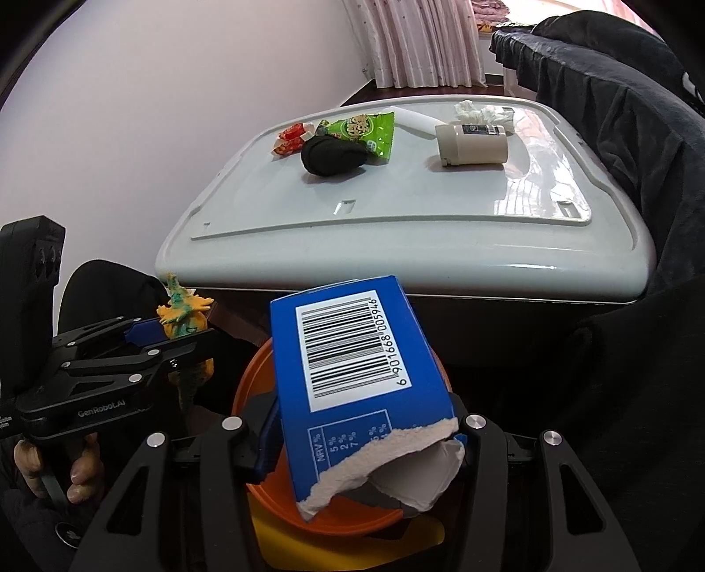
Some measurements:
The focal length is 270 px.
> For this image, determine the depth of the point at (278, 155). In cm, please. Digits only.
39.8
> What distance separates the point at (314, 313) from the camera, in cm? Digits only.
9.0
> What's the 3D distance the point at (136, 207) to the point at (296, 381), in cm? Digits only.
73.4
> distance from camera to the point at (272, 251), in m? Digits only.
0.254
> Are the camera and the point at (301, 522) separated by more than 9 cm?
yes
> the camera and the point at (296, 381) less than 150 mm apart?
yes
